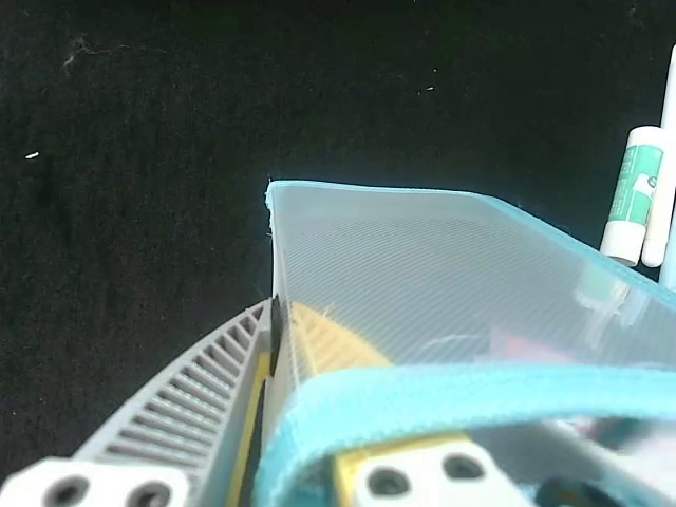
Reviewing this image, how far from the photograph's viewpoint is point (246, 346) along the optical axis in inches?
4.46

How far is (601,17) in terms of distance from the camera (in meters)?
0.30

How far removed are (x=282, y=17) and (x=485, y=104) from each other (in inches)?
6.09

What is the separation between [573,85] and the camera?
1.000ft

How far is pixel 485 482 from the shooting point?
0.219ft

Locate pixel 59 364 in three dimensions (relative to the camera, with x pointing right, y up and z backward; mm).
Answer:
(-190, -84, -343)

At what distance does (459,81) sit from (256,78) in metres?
0.14

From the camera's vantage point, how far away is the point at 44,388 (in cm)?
34.3

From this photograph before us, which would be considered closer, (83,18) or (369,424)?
(369,424)

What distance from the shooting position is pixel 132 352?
34.4cm

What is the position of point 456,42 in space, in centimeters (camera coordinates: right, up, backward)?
(8.5, 13.4, -31.7)

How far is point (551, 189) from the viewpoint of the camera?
31.1 centimetres

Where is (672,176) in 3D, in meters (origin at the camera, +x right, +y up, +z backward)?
(0.195, 0.040, -0.272)

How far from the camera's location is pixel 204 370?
0.10 metres

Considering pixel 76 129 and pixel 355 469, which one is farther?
pixel 76 129

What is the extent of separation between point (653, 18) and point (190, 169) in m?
0.32

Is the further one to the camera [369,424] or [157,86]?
[157,86]

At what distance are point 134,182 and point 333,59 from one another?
0.17 metres

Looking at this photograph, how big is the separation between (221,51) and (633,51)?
274mm

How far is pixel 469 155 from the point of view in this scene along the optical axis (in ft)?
1.05

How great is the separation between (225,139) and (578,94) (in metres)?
0.24
